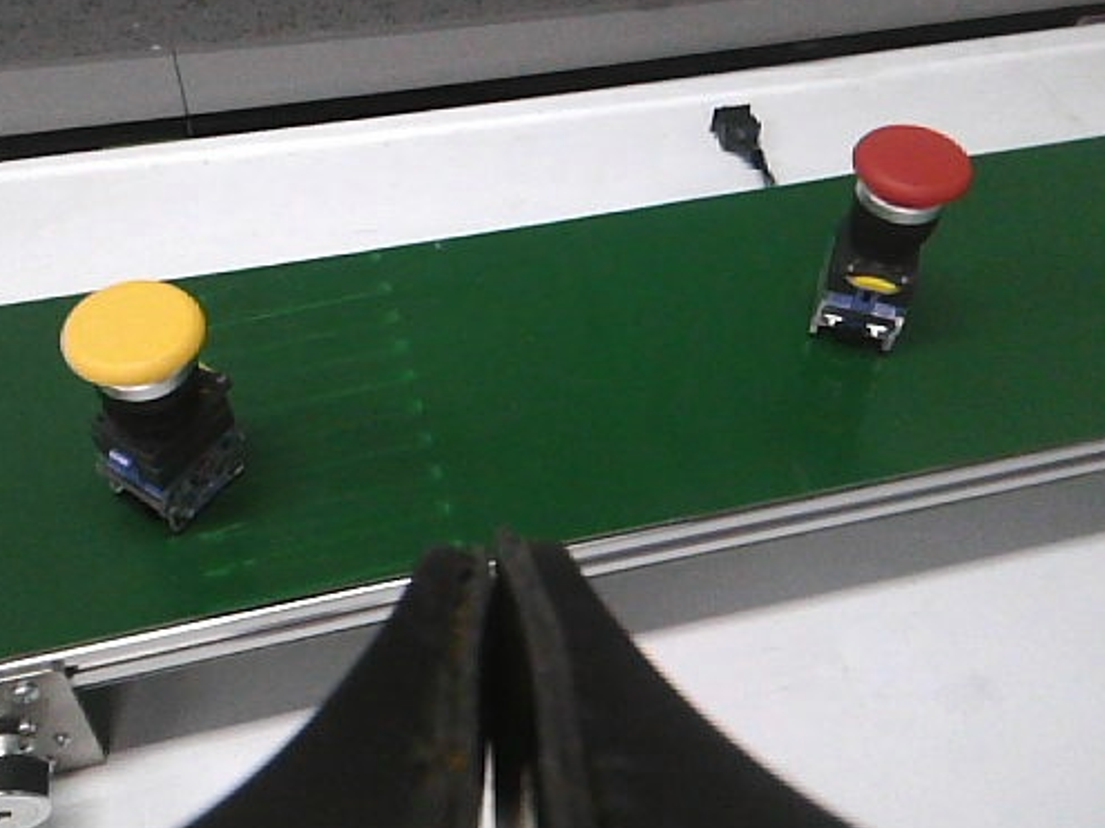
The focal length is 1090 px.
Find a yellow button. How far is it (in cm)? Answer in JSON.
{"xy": [130, 335], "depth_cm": 29.5}
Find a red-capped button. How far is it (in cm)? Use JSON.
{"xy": [914, 168], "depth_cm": 35.2}
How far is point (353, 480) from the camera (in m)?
0.364
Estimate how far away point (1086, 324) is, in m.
0.412
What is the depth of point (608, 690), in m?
0.085
